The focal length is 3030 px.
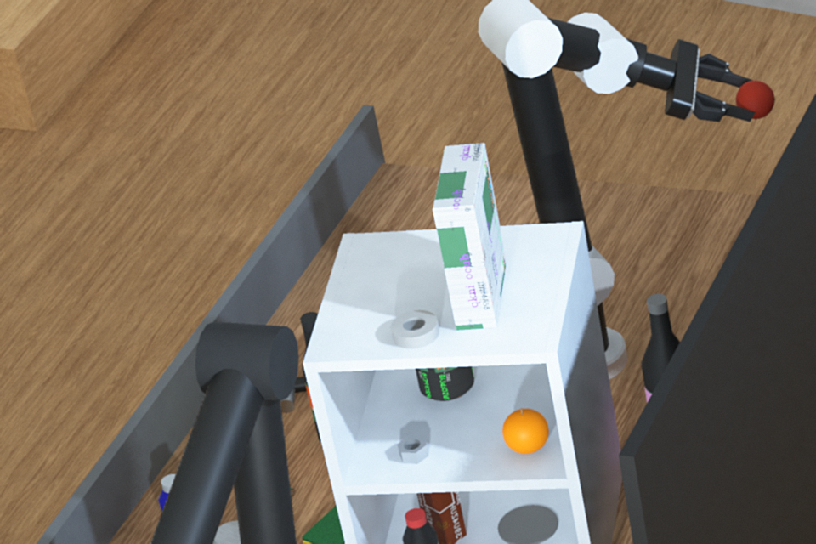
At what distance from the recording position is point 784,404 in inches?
167.77

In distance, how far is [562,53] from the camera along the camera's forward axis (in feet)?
15.053

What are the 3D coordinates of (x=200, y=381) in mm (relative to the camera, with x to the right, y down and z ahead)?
(-284, 149, 4129)

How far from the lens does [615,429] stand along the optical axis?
459.9 centimetres

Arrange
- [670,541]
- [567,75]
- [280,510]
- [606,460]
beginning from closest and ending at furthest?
[670,541]
[280,510]
[606,460]
[567,75]

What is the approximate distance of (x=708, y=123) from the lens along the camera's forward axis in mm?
6654

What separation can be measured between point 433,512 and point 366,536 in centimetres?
11.5

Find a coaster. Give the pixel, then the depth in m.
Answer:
(528,524), 4.550 m

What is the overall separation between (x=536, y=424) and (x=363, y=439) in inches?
11.05

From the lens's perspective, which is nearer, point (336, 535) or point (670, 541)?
point (670, 541)

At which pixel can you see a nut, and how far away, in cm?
[413, 450], 435.5 cm

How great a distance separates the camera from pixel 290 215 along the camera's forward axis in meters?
5.198

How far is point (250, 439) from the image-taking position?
415.0 centimetres

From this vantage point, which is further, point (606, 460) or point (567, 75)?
point (567, 75)

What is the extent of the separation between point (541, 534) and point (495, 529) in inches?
2.97

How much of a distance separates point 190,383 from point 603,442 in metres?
0.777

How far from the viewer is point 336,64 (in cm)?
715.0

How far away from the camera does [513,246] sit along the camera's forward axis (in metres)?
4.379

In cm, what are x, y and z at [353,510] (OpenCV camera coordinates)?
(-8.0, 34.6, 439.4)
